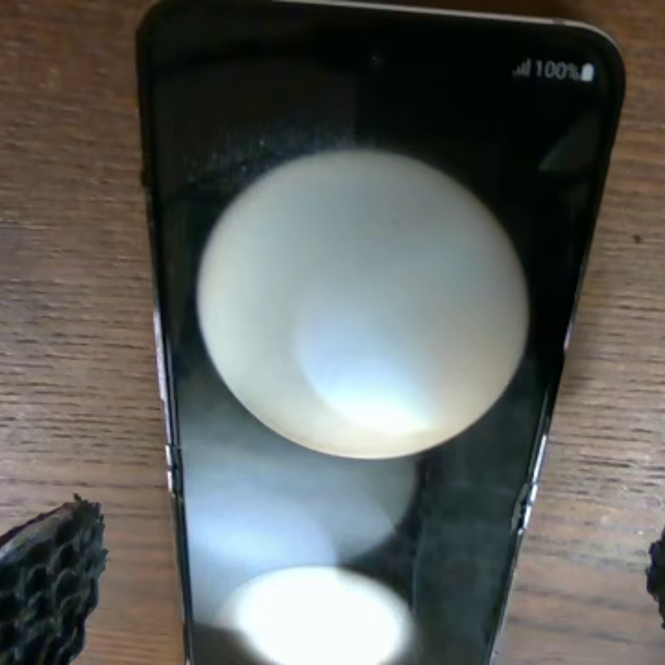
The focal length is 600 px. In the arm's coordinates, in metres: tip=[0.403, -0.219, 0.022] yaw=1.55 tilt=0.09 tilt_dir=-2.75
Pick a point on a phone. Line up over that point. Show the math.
Phone: at (379, 137)
Spot straight below the gripper: (390, 471)
Offset right in the image ≈ -0.002 m
Offset up in the image ≈ 0.061 m
Image right, in the arm's axes = (cos(yaw), sin(yaw)) = (cos(1.55), sin(1.55)) = (0.021, 1.000)
Image up, in the arm's axes = (-sin(yaw), cos(yaw)) = (-1.000, 0.021)
Move = offset right × image right + offset up × image up = -0.002 × (0.021, 1.000) + 0.061 × (-1.000, 0.021) = (-0.061, -0.001) m
Goal = tip + move = (0.403, -0.219) + (-0.061, -0.001) = (0.342, -0.220) m
Length of the move = √((-0.061)² + (-0.001)²) = 0.061 m
Lined up before moving (within 0.02 m)? 0.061 ≥ 0.02, so no
